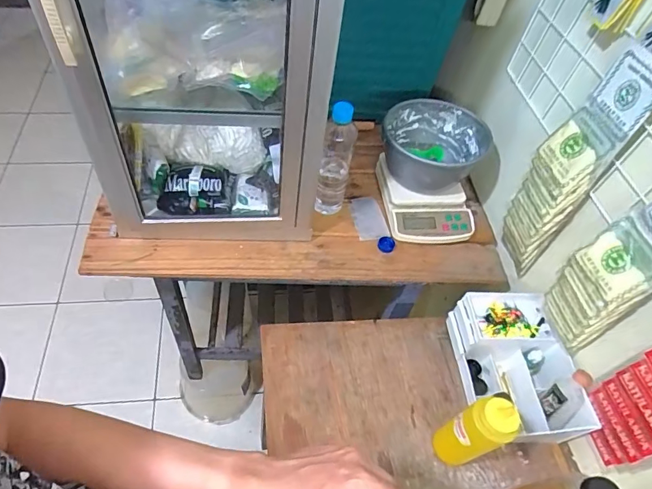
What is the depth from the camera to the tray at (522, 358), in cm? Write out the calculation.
Opposite edges: (482, 292), (547, 441)
Physical span parallel to the image plane: about 27.6 cm
Span in the image = sqrt((547 - 482)^2 + (441 - 292)^2) = 163 px
Focal length: about 430 px
Depth = focal length * physical span / span in the image = 430 * 27.6 / 163 = 72.8 cm
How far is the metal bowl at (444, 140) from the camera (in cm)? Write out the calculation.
Opposite edges: (382, 142), (493, 142)
Physical span parallel to the image plane: about 21.7 cm
Span in the image = 493 - 382 = 111 px
Depth = focal length * physical span / span in the image = 430 * 21.7 / 111 = 84.1 cm
